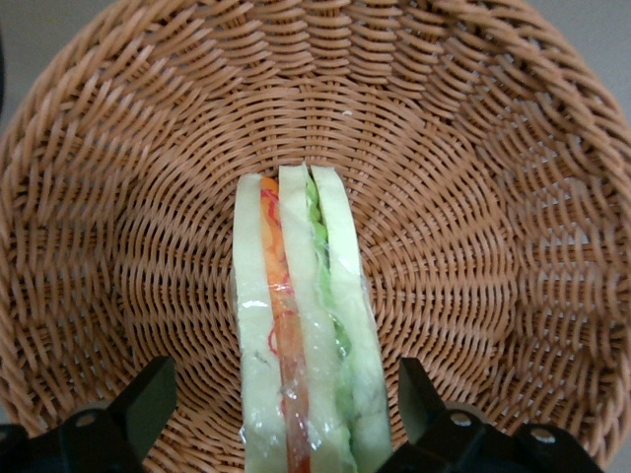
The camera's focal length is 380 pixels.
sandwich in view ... Yes
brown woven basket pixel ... [118, 197]
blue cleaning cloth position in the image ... No blue cleaning cloth visible
